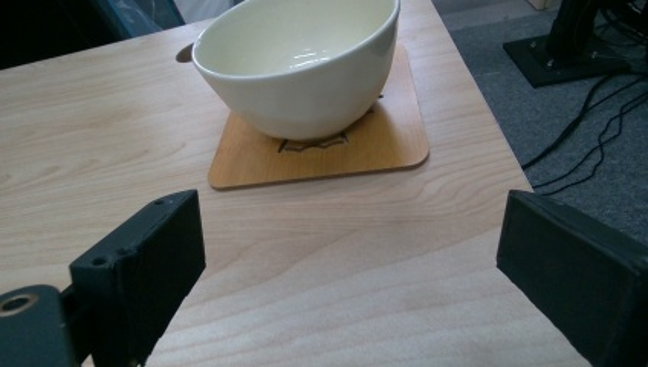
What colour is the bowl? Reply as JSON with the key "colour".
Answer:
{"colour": "cream"}
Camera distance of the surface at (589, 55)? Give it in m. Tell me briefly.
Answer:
About 1.152 meters.
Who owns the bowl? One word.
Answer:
Unknown
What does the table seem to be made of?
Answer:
Light wood or wood laminate
